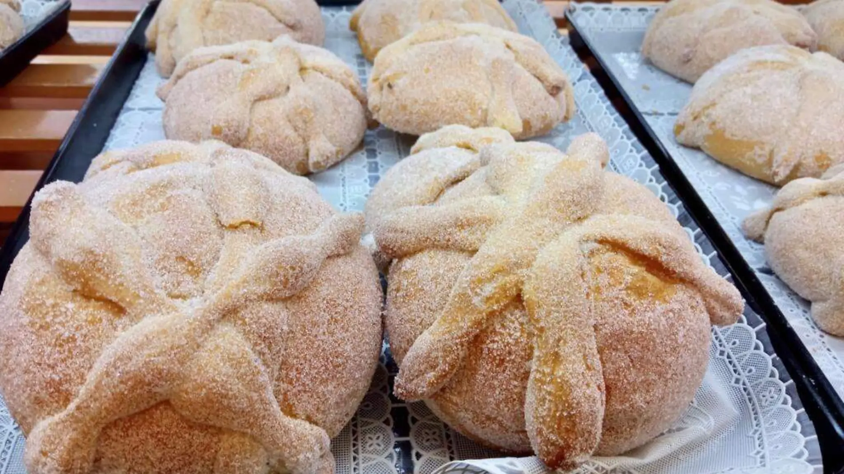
(1) Is the round bread loaf at (541, 296) more than 20cm from where the picture was taken?
Solution: yes
(2) What depth would a depth sensor at the camera report for the crossed dough decoration at (519, 263)? Give it in centimeters.
Solution: 33.0cm
(3) Give an estimate of the distance between the bone-shaped dough strip at (562, 358) and the crossed dough decoration at (519, 263). Give it in centimeters.
Solution: 3.7cm
